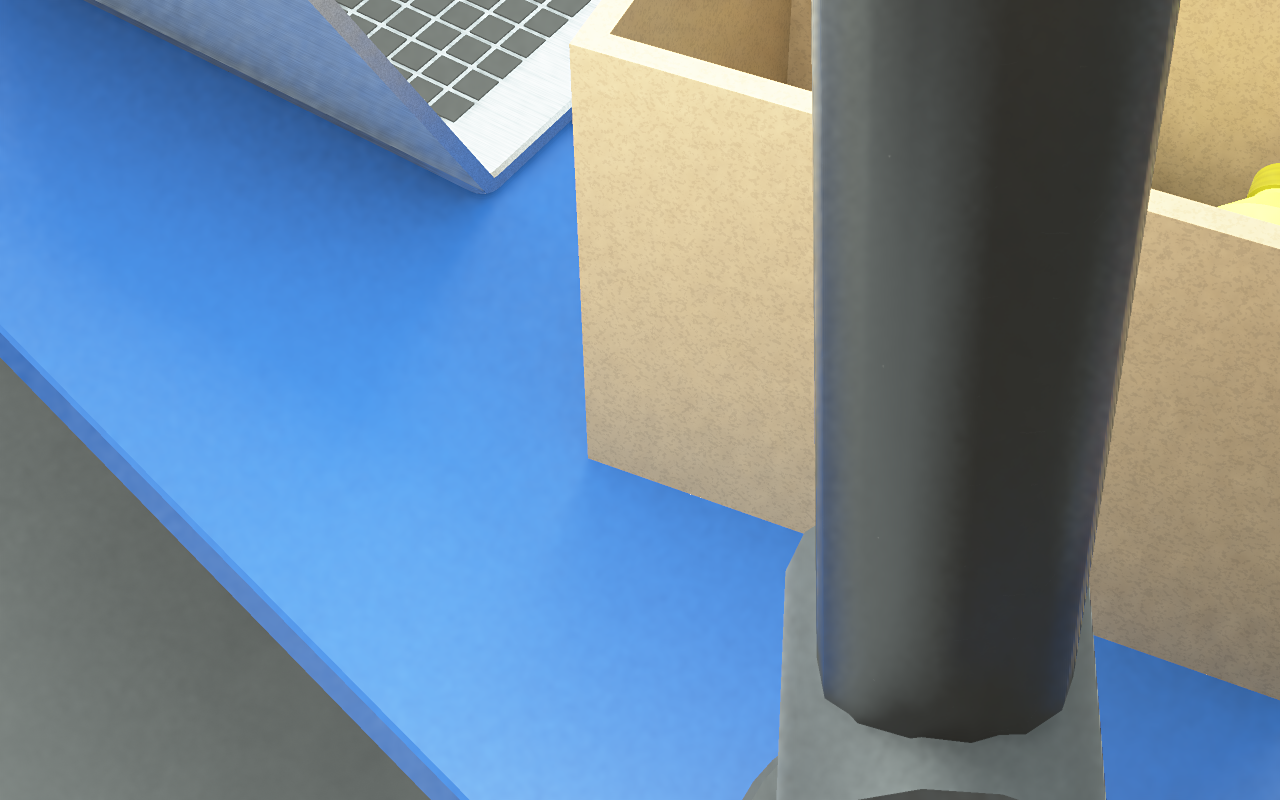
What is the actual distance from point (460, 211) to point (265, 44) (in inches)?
4.61

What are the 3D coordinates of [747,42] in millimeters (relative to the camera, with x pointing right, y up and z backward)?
(44, 147, -854)

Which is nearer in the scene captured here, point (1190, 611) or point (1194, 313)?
point (1194, 313)

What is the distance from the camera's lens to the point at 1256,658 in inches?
30.42

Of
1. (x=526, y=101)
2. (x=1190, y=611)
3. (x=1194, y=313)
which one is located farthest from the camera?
(x=526, y=101)

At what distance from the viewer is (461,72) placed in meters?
1.01

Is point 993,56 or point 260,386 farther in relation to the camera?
point 260,386

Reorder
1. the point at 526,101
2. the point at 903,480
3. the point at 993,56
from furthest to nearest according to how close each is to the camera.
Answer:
1. the point at 526,101
2. the point at 903,480
3. the point at 993,56

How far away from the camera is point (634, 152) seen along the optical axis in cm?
72.3

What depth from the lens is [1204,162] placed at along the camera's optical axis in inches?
33.96

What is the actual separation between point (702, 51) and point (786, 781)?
0.32 meters

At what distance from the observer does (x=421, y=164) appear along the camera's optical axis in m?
0.98

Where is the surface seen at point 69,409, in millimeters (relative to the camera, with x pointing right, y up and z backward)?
(-246, -4, -897)

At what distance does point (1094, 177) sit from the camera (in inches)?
16.51

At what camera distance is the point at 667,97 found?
69.7 cm

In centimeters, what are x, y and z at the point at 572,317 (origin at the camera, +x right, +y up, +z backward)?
(-3.0, 3.6, -91.8)

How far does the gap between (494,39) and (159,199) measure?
0.18 meters

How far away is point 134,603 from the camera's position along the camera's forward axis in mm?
1909

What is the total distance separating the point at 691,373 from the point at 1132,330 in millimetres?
183

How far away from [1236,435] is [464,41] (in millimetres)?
474

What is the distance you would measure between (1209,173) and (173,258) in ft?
1.50

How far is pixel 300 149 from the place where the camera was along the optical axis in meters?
0.99

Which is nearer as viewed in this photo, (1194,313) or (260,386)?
(1194,313)
